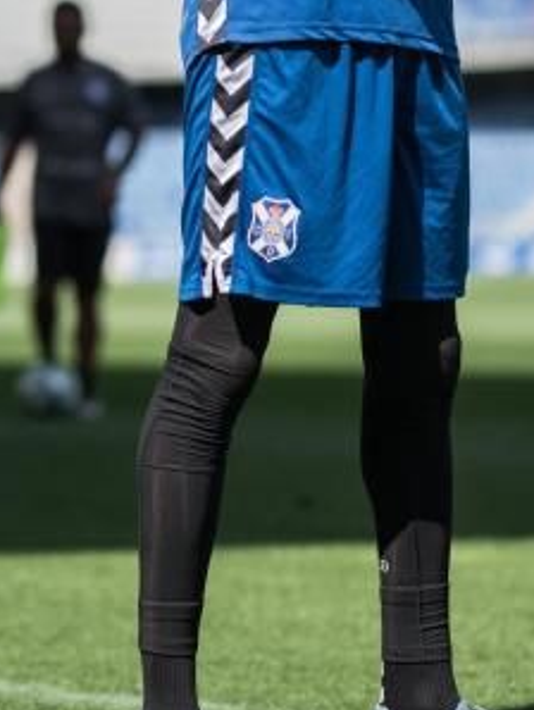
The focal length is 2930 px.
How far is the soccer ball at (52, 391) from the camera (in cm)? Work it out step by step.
Edges: (15, 391), (79, 391)
Actual size ≈ 33.1 cm
Size in the image = 79 − 15 = 64 px
Depth = focal length × actual size / size in the image = 2930 × 33.1 / 64 = 1515.4 cm
